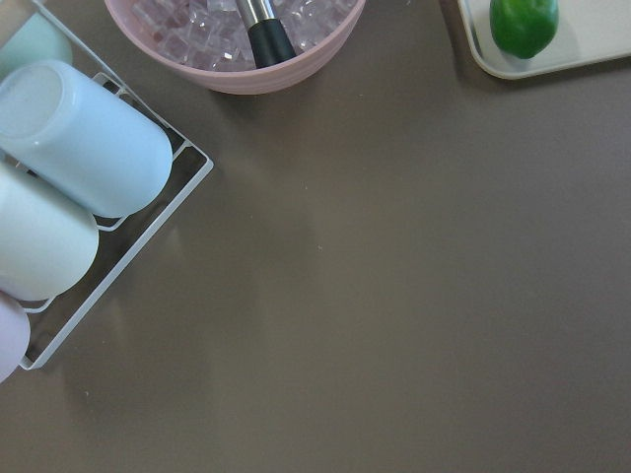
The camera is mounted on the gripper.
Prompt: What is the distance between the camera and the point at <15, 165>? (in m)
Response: 0.262 m from the camera.

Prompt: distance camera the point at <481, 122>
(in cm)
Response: Estimated at 38.5 cm.

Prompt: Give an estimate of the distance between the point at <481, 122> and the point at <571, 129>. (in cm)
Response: ~7.3 cm

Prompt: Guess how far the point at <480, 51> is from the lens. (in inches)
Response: Roughly 15.4 in from the viewpoint.

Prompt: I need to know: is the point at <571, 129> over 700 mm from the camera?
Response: no

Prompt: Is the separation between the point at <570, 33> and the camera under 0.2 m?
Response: no

